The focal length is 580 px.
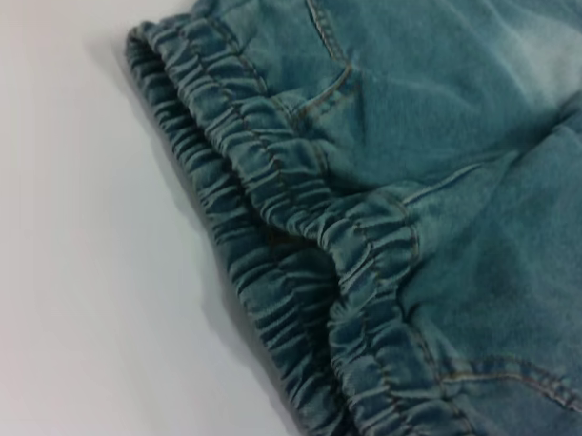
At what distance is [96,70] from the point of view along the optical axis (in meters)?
0.241

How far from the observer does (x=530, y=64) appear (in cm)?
40.8

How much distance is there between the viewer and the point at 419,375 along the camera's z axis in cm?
22.3

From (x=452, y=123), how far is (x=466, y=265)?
0.092 meters

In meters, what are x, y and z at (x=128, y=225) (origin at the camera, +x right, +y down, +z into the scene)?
(-0.060, 0.003, 0.215)

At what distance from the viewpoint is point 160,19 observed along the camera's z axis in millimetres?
273

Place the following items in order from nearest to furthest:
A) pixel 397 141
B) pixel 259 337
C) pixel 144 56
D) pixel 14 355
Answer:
pixel 14 355
pixel 259 337
pixel 144 56
pixel 397 141

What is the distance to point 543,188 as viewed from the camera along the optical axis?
301 millimetres

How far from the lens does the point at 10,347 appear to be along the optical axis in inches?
7.01

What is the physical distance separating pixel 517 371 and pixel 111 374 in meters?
0.169

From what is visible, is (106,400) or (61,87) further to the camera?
(61,87)

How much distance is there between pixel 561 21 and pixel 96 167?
1.344 feet

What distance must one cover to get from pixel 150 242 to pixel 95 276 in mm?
24

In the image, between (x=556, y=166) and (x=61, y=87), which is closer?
(x=61, y=87)

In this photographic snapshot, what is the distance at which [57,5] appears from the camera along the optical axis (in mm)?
247

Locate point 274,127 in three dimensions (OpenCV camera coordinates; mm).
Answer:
(-7, -40, 253)

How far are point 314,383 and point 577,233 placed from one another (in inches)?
7.79

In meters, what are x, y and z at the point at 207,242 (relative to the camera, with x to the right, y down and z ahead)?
(-0.033, 0.010, 0.228)

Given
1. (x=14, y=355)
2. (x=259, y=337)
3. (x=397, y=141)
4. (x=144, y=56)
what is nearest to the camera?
(x=14, y=355)

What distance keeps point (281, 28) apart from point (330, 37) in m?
0.032

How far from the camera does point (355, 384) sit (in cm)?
21.3

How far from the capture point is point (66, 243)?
0.201 metres

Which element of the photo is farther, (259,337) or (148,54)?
(148,54)
